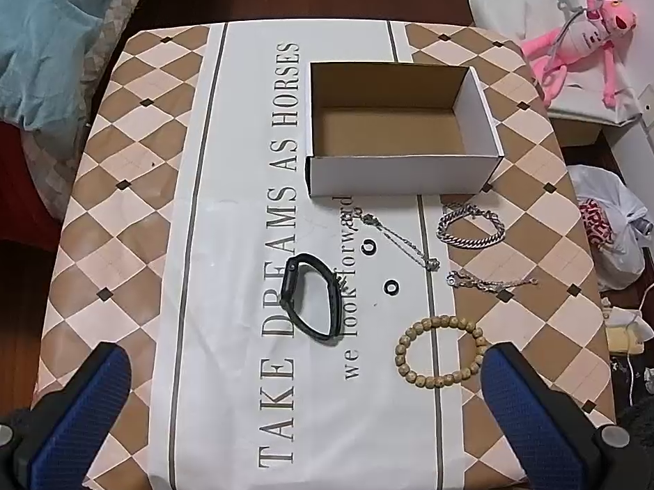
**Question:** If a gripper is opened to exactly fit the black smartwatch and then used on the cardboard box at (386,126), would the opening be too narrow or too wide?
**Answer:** too narrow

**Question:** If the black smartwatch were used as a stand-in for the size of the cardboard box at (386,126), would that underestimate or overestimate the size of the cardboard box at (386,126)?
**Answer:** underestimate

